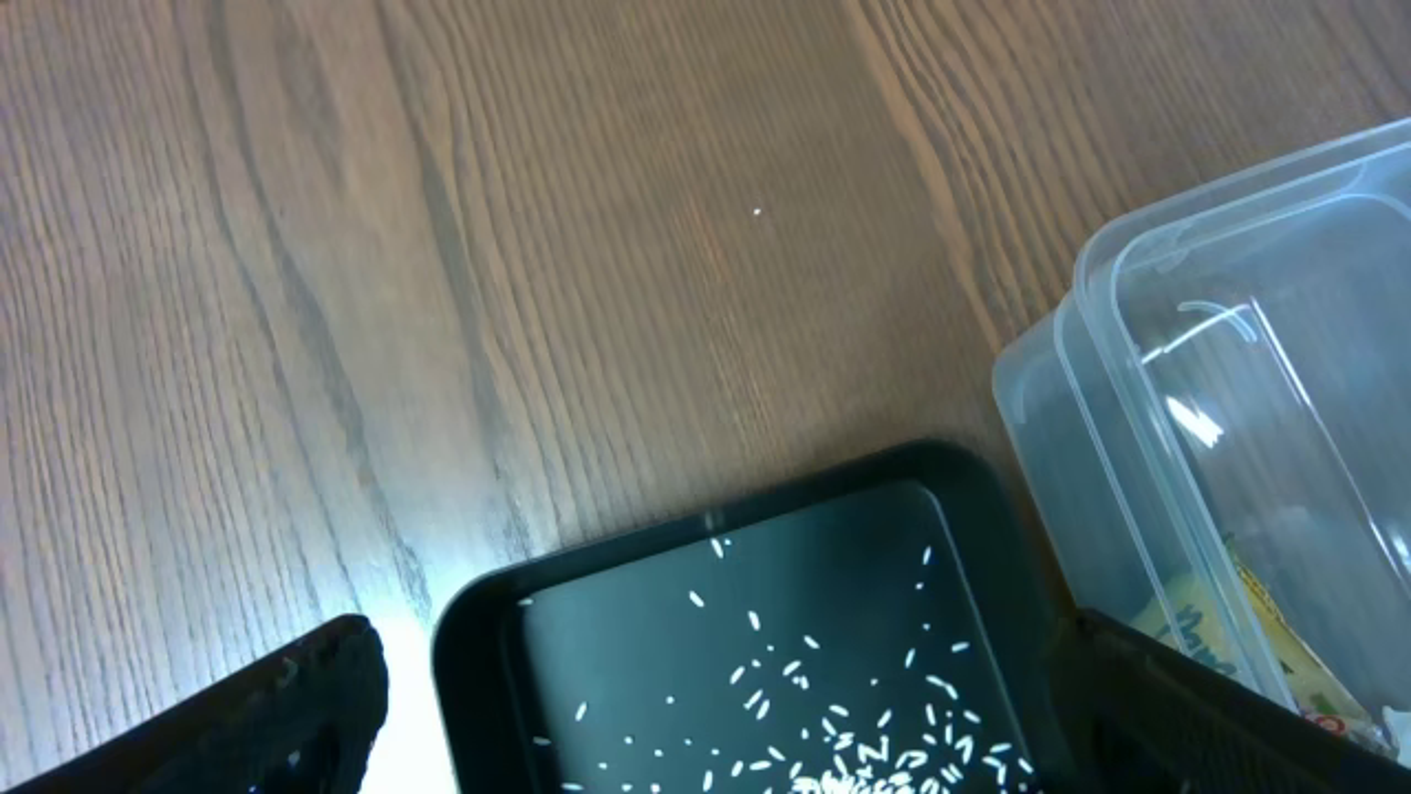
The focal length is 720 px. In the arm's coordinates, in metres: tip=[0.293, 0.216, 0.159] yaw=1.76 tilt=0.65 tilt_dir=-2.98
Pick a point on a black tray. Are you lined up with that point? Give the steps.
Black tray: at (580, 629)
Spot straight below the gripper: (695, 583)
Offset right in the picture ≈ -0.041 m
Offset up in the picture ≈ -0.017 m
Picture right, in the arm's axes = (cos(yaw), sin(yaw)) = (cos(1.76), sin(1.76)) = (-0.188, 0.982)
Picture up, in the arm's axes = (-sin(yaw), cos(yaw)) = (-0.982, -0.188)
Move = offset right × picture right + offset up × picture up = -0.041 × (-0.188, 0.982) + (-0.017) × (-0.982, -0.188) = (0.024, -0.037) m
Target = tip + move = (0.293, 0.216) + (0.024, -0.037) = (0.317, 0.179) m
Distance to move = √(0.024² + (-0.037)²) = 0.044 m
Lined up (within 0.02 m)? 0.044 ≥ 0.02, so no
